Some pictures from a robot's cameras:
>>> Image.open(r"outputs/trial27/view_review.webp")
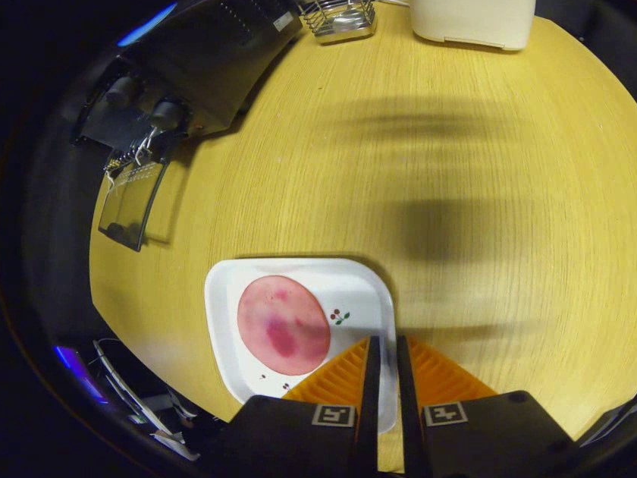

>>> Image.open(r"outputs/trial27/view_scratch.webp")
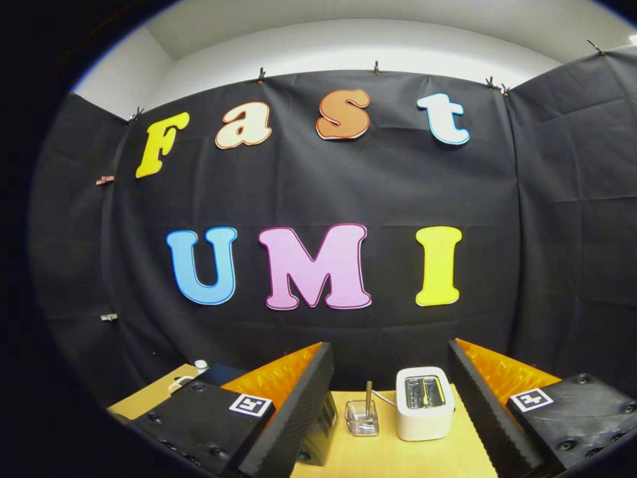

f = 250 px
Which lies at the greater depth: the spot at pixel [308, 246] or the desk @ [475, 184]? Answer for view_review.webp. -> The spot at pixel [308, 246]
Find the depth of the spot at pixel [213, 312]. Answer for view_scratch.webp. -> 90.4 cm
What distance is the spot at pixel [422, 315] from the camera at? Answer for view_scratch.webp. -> 80.3 cm
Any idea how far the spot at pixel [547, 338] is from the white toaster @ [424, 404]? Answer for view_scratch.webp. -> 70.2 cm
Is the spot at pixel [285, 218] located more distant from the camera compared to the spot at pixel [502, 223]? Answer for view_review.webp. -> Yes
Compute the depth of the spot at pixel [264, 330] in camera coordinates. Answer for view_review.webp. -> 18.3 cm
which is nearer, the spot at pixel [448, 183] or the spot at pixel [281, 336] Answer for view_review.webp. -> The spot at pixel [448, 183]
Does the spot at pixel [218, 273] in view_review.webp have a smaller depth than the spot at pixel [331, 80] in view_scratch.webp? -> Yes
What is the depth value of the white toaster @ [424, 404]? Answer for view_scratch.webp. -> 37.8 cm
